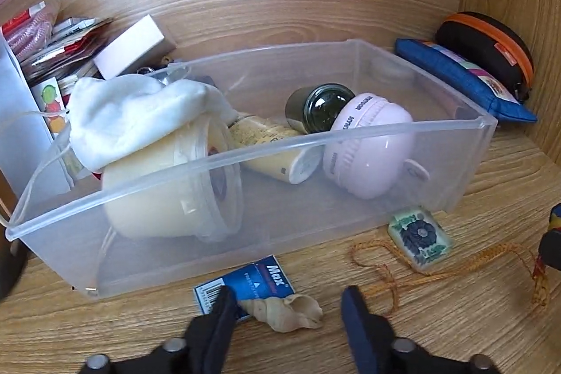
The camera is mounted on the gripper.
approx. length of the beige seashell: 1.2 inches.
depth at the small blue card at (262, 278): 5.4 inches.
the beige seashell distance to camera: 4.7 inches.
